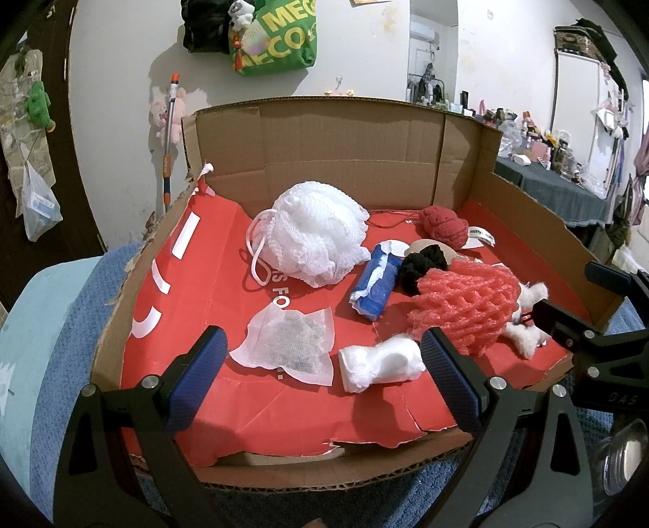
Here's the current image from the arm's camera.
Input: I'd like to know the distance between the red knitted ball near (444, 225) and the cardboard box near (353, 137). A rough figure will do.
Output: 13 centimetres
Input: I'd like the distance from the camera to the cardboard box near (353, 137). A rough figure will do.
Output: 24 centimetres
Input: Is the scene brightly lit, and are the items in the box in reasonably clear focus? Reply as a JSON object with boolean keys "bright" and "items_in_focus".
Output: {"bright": true, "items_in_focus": true}
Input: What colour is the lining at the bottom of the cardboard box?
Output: Red
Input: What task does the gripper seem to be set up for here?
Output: Picking up or sorting small items in a box
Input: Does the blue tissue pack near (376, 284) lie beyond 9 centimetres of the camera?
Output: Yes
